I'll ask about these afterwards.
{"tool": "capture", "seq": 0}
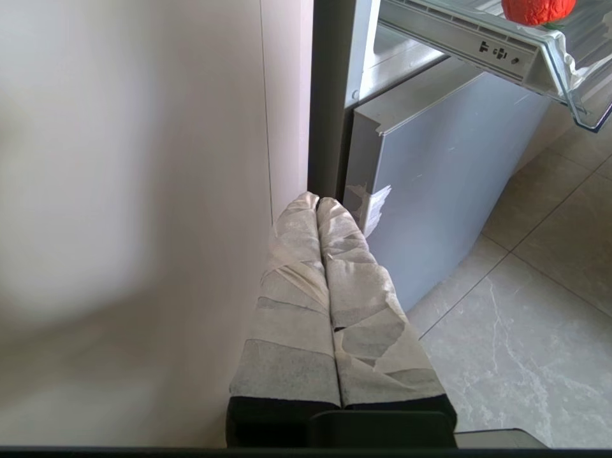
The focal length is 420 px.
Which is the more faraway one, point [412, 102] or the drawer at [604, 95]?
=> Point [412, 102]
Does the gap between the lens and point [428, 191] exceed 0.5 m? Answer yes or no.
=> Yes
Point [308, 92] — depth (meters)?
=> About 0.460 m
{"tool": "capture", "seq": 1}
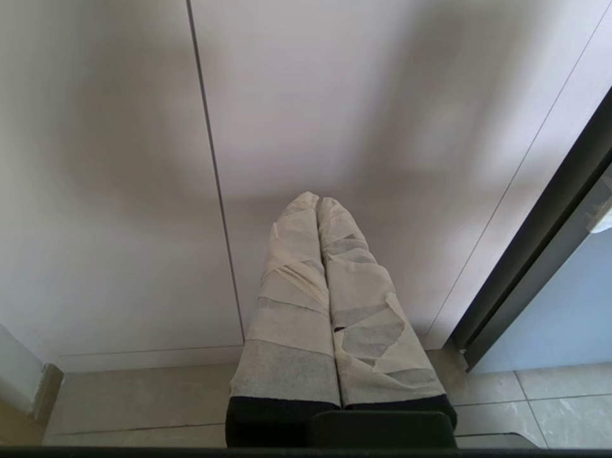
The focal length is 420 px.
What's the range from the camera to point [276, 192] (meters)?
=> About 0.625 m
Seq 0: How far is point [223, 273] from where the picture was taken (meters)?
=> About 0.501 m
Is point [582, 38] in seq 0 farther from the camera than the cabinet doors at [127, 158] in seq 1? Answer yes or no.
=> No
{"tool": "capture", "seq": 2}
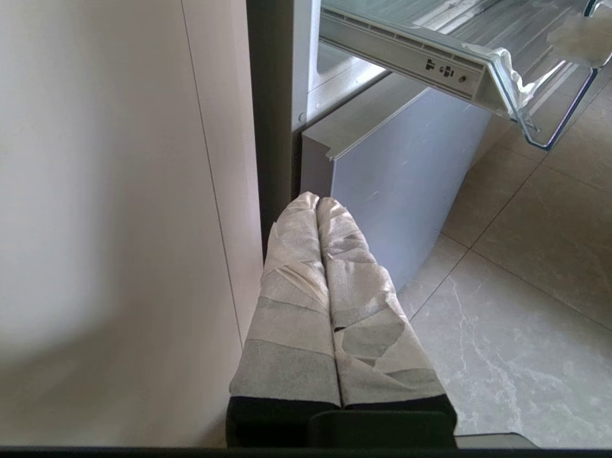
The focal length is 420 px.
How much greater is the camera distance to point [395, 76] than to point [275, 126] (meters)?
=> About 0.081 m
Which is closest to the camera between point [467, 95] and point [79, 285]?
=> Point [79, 285]
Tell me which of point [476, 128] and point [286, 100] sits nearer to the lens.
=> Point [286, 100]
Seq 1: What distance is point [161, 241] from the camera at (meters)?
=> About 0.674 m
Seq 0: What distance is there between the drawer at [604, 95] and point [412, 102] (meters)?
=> About 0.188 m
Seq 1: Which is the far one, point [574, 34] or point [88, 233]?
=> Point [88, 233]
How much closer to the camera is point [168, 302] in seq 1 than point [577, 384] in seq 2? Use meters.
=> 0.278 m
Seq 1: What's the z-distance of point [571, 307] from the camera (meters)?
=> About 0.842 m
